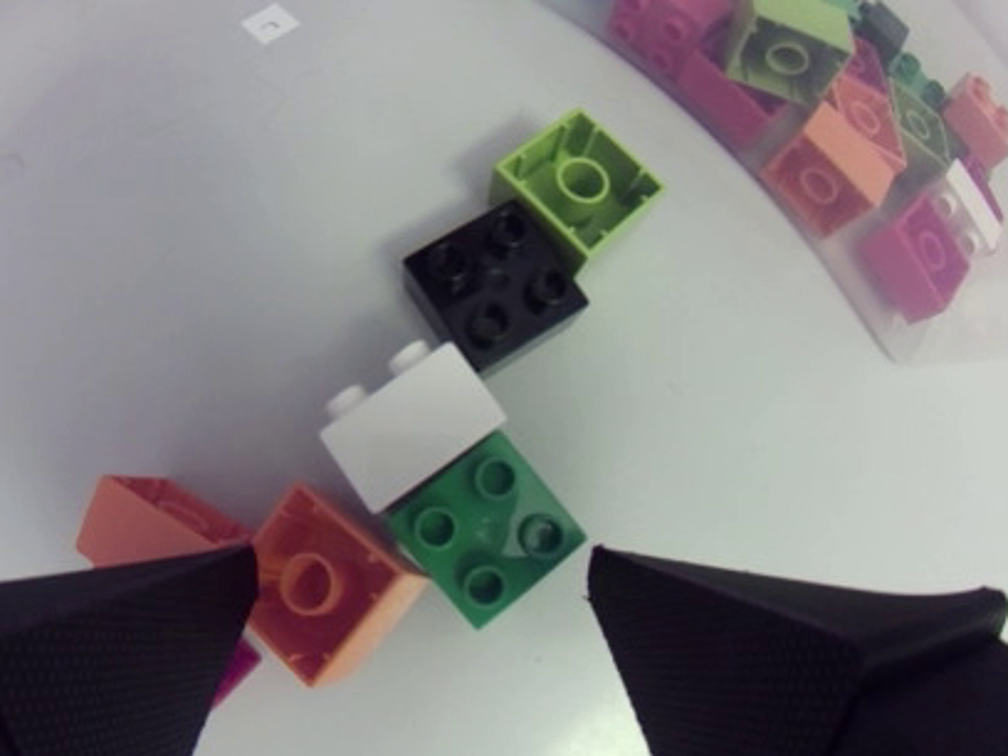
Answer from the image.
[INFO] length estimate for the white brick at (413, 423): 1.2 inches.
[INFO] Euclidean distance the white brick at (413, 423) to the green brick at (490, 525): 1.1 inches.
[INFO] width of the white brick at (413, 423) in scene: 0.8 inches.
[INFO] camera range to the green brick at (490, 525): 4.5 inches.
